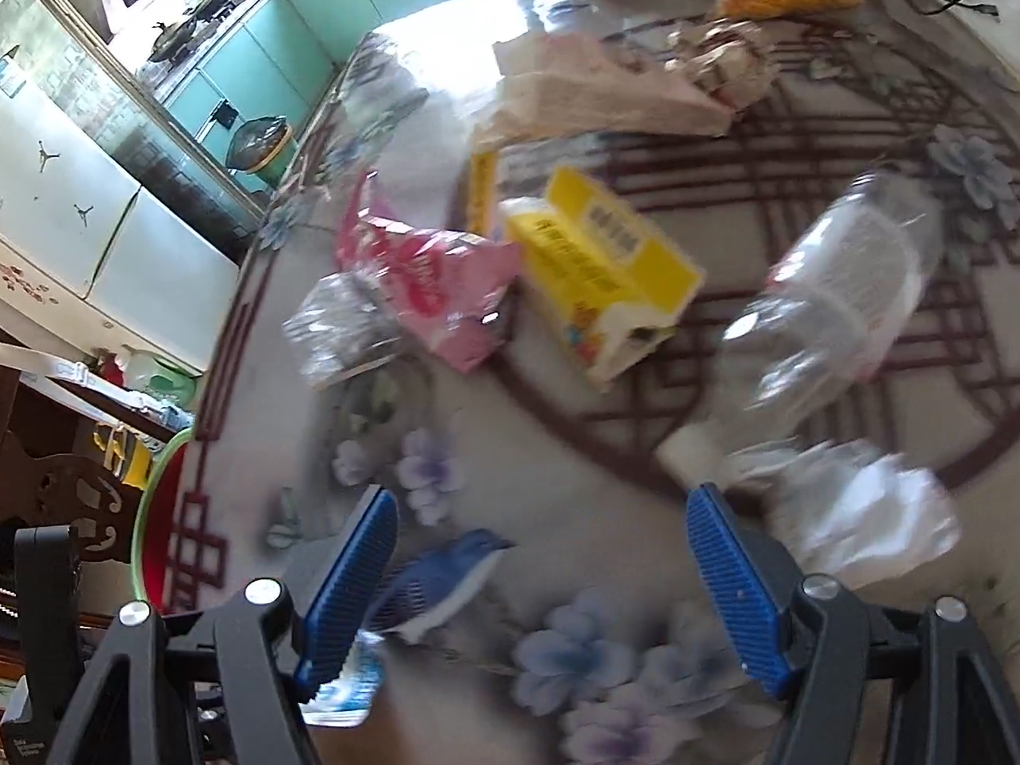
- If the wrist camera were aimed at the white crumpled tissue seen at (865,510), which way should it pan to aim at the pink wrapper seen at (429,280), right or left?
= left
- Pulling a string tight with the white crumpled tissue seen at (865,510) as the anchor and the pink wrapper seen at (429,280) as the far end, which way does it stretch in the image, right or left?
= left
